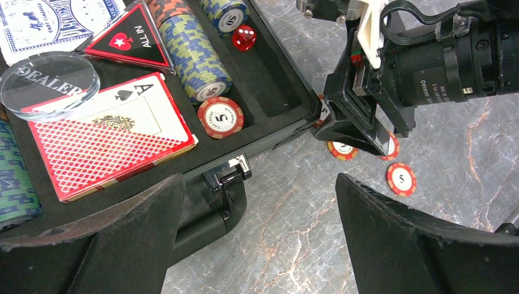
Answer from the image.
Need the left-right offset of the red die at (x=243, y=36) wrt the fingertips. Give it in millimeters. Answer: 16 mm to the left
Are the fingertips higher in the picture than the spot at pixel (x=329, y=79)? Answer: no
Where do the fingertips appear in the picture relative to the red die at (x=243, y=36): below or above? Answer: below
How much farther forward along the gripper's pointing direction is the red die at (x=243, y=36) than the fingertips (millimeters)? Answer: approximately 165 mm
